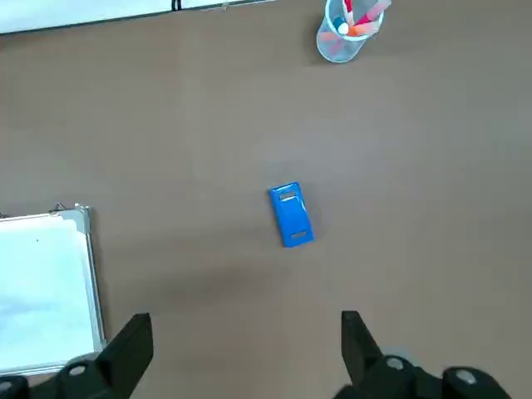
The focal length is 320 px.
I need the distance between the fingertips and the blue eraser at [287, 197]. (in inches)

16.3 in in a straight line.

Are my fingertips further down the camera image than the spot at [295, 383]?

No.

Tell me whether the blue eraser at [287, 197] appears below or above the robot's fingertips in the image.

In the image, the blue eraser at [287, 197] is above the robot's fingertips.

